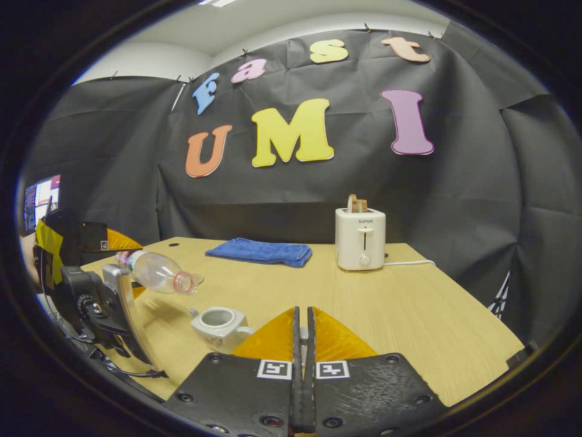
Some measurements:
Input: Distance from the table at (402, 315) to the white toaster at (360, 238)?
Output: 25 centimetres
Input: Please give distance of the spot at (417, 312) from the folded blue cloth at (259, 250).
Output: 52 centimetres
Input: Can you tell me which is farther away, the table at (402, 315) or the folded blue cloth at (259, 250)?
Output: the folded blue cloth
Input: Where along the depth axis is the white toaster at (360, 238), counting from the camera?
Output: 47 centimetres
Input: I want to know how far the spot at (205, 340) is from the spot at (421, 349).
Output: 28 centimetres
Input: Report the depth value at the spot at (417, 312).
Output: 25 centimetres
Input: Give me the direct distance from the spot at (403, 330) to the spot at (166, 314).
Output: 40 centimetres
